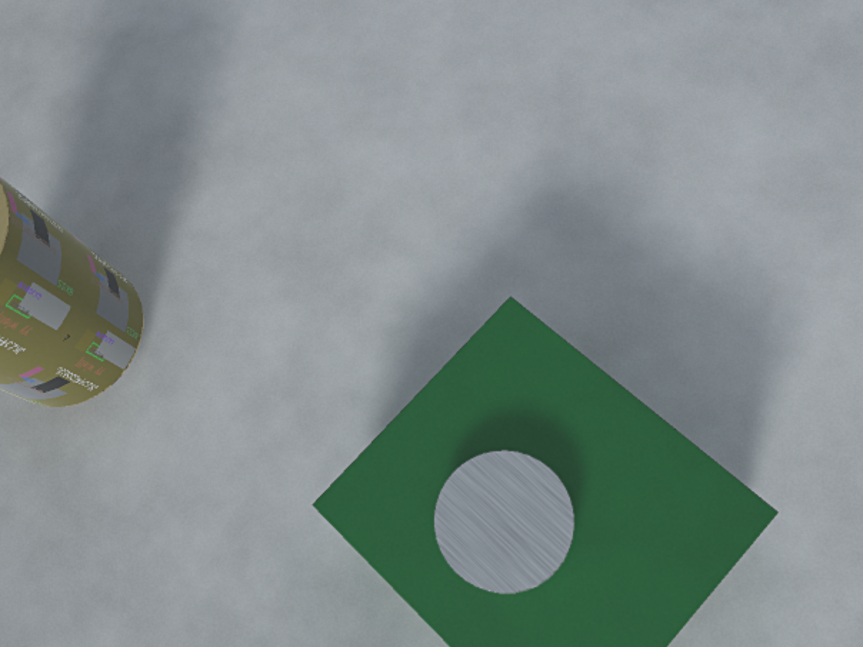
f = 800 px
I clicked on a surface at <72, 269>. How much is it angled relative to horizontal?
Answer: 90 deg
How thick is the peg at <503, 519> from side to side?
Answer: 4.6 centimeters
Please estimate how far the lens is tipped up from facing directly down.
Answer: 22 deg
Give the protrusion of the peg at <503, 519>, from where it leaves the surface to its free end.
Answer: 1.1 centimeters
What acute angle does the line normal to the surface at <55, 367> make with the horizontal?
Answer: 0 deg
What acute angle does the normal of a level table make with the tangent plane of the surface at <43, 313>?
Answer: 0 deg
